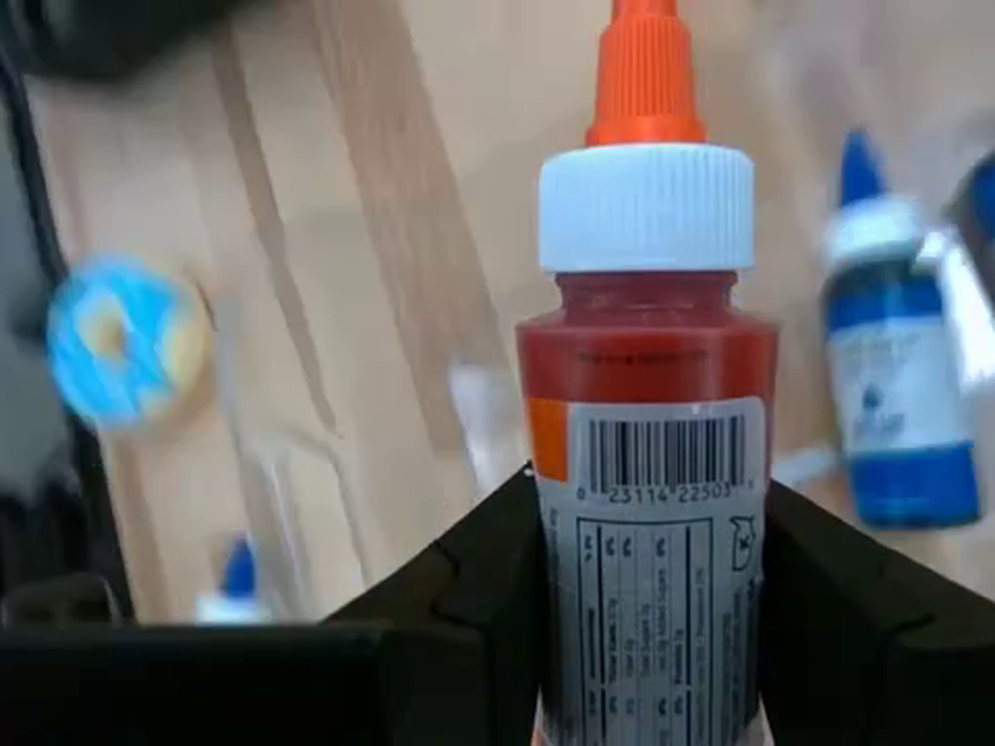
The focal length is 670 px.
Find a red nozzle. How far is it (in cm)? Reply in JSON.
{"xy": [647, 96], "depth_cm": 8.0}
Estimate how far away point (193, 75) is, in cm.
34.1
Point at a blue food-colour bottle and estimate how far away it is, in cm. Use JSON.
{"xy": [904, 425], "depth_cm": 18.8}
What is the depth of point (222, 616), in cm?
28.0
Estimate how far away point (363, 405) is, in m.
0.296
